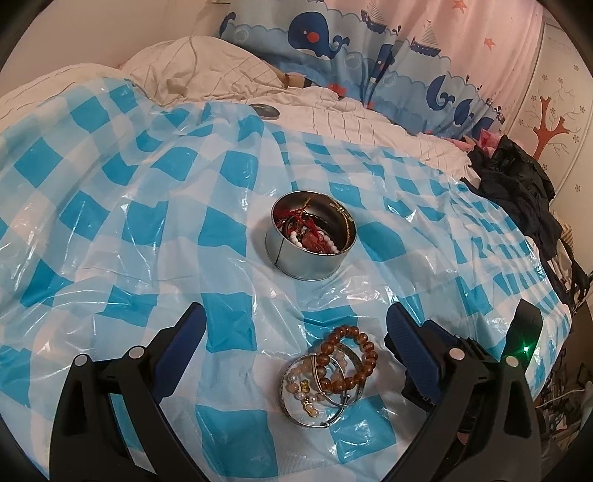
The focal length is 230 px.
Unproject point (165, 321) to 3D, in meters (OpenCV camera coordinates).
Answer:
(-0.110, 0.069, 0.164)

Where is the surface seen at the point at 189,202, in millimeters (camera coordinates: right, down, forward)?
(-115, -42, 230)

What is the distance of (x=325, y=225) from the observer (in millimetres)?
289

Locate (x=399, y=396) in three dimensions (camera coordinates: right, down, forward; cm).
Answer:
(9.9, 14.7, 16.2)

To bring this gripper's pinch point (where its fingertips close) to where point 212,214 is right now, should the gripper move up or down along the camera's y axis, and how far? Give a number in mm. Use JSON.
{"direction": "up", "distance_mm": 65}

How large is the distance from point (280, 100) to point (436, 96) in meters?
0.779

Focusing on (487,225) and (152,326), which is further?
(487,225)

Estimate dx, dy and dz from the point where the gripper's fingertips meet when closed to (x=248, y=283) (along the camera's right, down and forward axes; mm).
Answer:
(-42, 4, 74)

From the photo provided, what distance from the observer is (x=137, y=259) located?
196mm

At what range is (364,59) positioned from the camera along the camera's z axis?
0.756 metres

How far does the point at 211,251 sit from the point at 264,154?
19.2 centimetres

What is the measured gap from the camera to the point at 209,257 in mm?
204

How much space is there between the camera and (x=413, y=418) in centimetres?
14.3

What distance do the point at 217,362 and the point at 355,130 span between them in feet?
2.499

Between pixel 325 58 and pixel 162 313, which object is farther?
pixel 325 58

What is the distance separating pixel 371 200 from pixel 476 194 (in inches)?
26.42

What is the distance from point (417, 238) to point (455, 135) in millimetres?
1249

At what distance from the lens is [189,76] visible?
0.533 meters

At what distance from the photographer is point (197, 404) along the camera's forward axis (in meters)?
0.118

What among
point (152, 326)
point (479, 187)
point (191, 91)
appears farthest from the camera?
point (479, 187)

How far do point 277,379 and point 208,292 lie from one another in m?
0.093

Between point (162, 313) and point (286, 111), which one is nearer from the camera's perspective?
point (162, 313)

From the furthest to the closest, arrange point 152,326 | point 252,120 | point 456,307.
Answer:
point 252,120 > point 456,307 > point 152,326

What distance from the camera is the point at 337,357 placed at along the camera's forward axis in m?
0.191

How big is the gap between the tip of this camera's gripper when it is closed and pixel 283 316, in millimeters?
81

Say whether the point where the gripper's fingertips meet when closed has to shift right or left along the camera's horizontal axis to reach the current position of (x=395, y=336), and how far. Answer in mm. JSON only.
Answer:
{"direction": "right", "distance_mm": 49}

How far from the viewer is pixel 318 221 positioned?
29.0 cm
